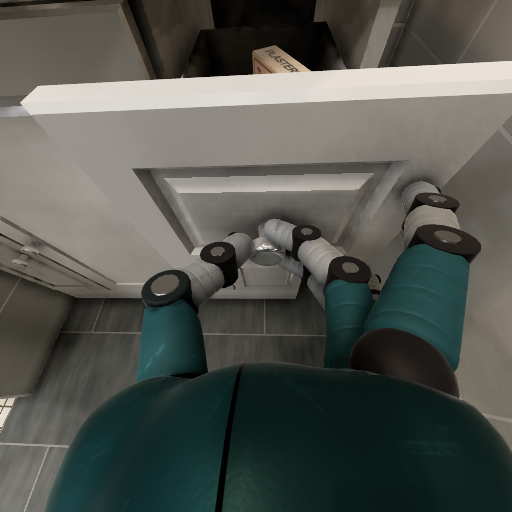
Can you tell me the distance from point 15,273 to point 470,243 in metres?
0.913

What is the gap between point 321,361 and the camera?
2.160 ft

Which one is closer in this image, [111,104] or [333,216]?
[111,104]

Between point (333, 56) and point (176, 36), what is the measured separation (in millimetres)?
168

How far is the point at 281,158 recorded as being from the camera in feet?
0.331

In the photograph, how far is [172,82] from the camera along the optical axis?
0.086 metres

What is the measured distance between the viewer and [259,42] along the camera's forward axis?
28.3 cm

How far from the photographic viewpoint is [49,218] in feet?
1.195

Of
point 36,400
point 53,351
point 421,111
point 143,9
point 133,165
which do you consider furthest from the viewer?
point 53,351

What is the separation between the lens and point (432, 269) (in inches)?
2.22

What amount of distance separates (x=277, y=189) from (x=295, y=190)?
0.034 ft

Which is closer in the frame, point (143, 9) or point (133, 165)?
point (133, 165)

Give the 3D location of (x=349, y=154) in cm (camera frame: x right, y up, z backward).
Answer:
(4.4, 4.8, -9.8)

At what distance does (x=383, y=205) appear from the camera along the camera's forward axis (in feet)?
0.420

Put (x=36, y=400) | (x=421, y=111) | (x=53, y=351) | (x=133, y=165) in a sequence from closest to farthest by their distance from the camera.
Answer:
(x=421, y=111) → (x=133, y=165) → (x=36, y=400) → (x=53, y=351)

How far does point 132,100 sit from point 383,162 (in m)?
0.117

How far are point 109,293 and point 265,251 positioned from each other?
2.694 feet

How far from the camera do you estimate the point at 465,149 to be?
0.312 feet

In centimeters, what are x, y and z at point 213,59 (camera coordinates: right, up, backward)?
(-6.1, 28.2, -30.0)

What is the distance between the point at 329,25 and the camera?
0.918 ft

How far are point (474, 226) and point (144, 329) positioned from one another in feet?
1.192

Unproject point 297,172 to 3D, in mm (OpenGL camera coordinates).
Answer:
(23, 46, -114)

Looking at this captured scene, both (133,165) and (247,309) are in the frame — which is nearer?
(133,165)
